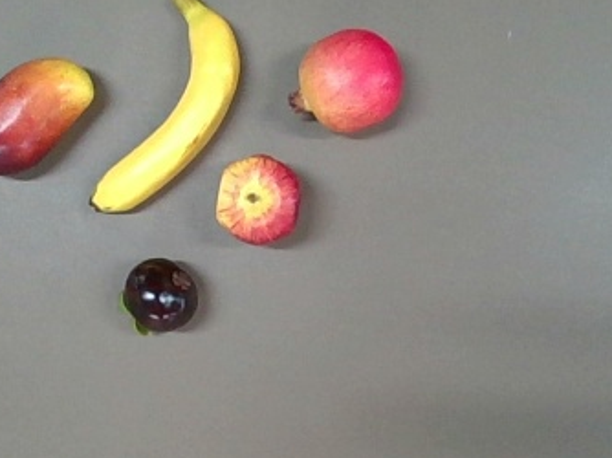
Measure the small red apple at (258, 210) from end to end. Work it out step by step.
True size: about 6.8 cm
Endpoints: (258, 154), (258, 244)
Size in the image = 244 - 154 = 90 px
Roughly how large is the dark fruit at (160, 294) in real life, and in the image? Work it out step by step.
True size: about 6.0 cm
Endpoints: (122, 299), (197, 291)
Size in the image = sqrt((197 - 122)^2 + (299 - 291)^2) = 75 px
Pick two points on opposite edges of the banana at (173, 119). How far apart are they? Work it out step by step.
True size: about 16.3 cm
Endpoints: (140, 203), (216, 12)
Size in the image = sqrt((216 - 140)^2 + (203 - 12)^2) = 206 px
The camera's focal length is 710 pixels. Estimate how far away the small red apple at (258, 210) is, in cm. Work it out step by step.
Distance = focal length * true size / size in the image = 710 * 6.8 / 90 = 53.6 cm
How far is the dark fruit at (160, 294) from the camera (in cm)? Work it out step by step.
Distance = focal length * true size / size in the image = 710 * 6.0 / 75 = 56.8 cm
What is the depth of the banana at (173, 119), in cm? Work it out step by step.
Distance = focal length * true size / size in the image = 710 * 16.3 / 206 = 56.2 cm
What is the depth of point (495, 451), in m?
0.608
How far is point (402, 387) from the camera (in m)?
0.608
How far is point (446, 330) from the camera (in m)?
0.599
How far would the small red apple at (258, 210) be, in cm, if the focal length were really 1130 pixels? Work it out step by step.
Distance = focal length * true size / size in the image = 1130 * 6.8 / 90 = 85.4 cm
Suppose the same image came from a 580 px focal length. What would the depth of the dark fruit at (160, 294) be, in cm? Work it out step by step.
Distance = focal length * true size / size in the image = 580 * 6.0 / 75 = 46.4 cm
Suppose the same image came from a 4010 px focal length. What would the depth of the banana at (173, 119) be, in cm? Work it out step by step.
Distance = focal length * true size / size in the image = 4010 * 16.3 / 206 = 317.3 cm
